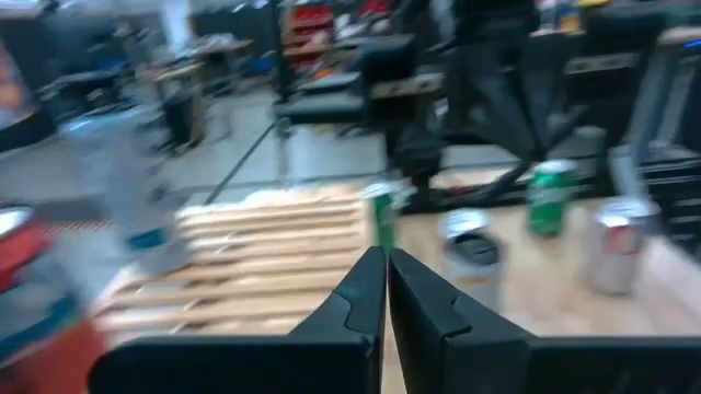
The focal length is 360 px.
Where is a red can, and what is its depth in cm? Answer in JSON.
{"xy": [52, 345], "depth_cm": 19.4}
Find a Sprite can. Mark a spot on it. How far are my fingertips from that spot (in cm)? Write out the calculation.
Where the fingertips would meet: pixel (386, 262), depth: about 11.0 cm
Sprite can: pixel (551, 185), depth: about 56.4 cm
Ahead = object depth - fingertip depth = 56.4 - 11.0 = 45.4 cm
Right of the fingertips: about 30.6 cm
Down from the fingertips: about -4.3 cm
Straight-line distance = sqrt(ahead^2 + right^2 + down^2) = sqrt(45.4^2 + 30.6^2 + (-4.3)^2) = 54.9 cm
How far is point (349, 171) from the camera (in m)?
3.034
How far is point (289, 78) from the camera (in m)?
1.106
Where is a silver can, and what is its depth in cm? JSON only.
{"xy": [619, 220], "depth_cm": 43.7}
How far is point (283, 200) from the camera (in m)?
0.463
